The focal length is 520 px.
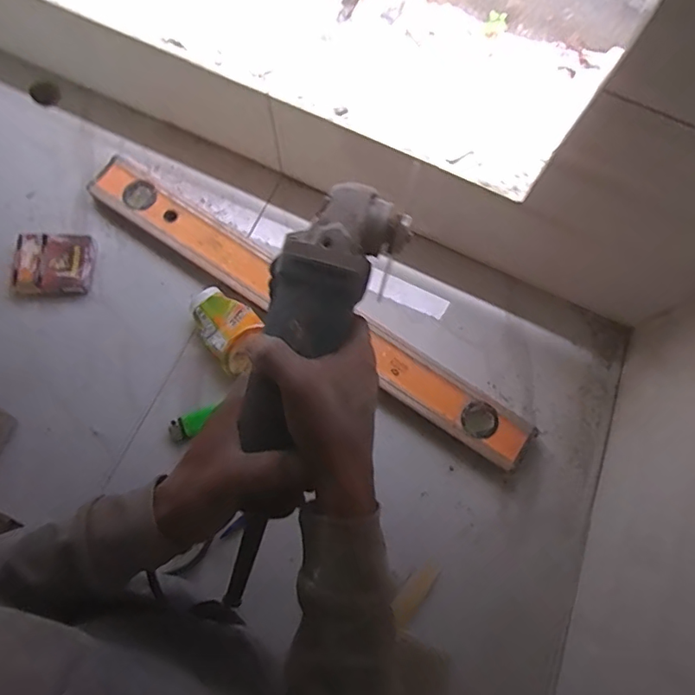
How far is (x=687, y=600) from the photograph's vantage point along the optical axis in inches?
15.36

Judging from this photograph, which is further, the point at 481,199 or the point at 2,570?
the point at 481,199

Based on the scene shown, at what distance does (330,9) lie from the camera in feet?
6.059

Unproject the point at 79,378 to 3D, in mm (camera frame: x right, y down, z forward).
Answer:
(-309, 35, 603)

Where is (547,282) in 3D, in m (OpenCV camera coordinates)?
(0.232, -0.076, 0.607)

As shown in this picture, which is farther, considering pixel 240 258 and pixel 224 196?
pixel 224 196

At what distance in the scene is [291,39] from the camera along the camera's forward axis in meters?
1.908

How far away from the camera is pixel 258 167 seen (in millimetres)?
666

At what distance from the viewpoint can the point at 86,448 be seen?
0.584 m

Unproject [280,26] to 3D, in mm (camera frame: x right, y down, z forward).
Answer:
(-240, -1152, 1882)

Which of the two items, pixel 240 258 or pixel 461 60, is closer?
pixel 240 258

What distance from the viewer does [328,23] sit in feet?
6.109

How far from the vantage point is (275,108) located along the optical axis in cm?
54.1

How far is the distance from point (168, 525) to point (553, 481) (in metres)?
0.413

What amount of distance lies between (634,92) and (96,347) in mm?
576

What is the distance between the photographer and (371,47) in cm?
185.6

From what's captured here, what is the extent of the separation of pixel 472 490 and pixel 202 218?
44.1 cm

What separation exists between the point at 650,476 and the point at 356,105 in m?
1.778

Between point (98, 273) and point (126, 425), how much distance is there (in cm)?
18.8

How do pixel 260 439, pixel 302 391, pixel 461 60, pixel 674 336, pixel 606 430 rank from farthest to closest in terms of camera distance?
pixel 461 60, pixel 606 430, pixel 674 336, pixel 260 439, pixel 302 391

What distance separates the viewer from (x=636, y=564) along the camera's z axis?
45.8cm

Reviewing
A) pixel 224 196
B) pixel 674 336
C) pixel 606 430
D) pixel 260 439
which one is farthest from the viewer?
pixel 224 196

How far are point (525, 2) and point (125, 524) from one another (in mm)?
1935
